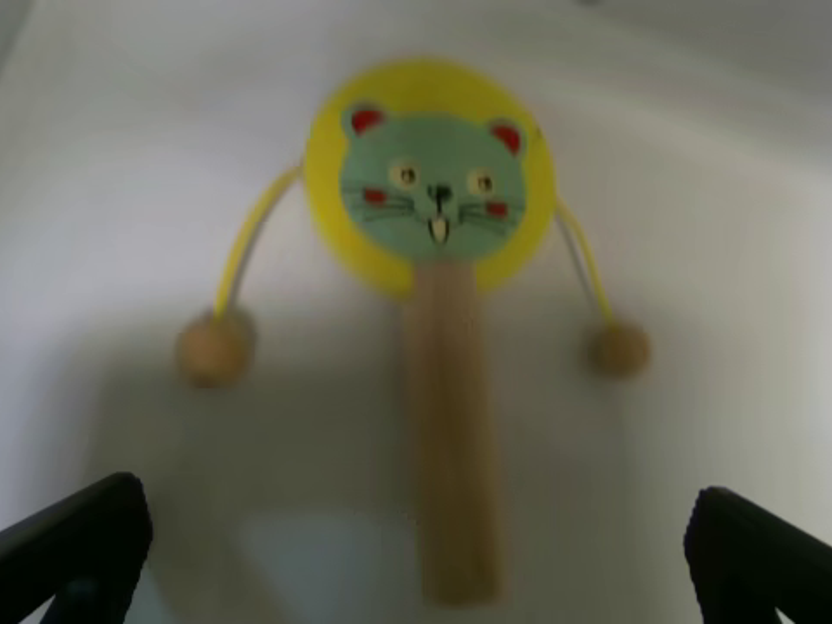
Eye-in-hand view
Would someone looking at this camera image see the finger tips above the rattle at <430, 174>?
No.

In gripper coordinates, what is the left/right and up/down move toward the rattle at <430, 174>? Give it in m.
0.001 meters to the right; 0.044 meters up.

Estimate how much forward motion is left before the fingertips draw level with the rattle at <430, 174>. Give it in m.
0.045 meters.

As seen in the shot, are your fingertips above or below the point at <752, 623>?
Above.

